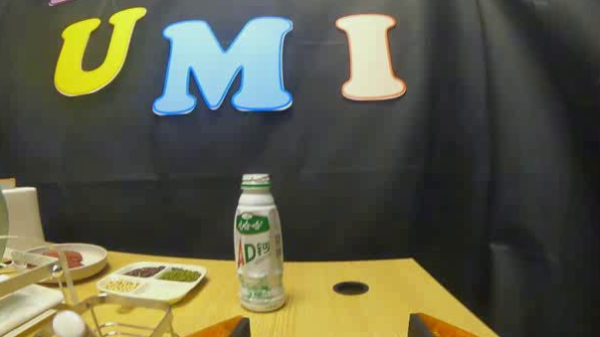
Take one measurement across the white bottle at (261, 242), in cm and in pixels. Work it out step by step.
Actual size ≈ 5.9 cm
Opposite edges: (233, 244), (281, 241)
Size in the image = √((281 - 233)² + (244 - 241)²) = 48 px
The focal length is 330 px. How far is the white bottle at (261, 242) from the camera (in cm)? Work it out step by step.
Depth = focal length · actual size / size in the image = 330 · 5.9 / 48 = 40.6 cm
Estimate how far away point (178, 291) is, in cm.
38.3
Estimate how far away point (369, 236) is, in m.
0.758
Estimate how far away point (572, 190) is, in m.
0.506
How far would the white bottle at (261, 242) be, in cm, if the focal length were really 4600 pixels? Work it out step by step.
Depth = focal length · actual size / size in the image = 4600 · 5.9 / 48 = 565.4 cm
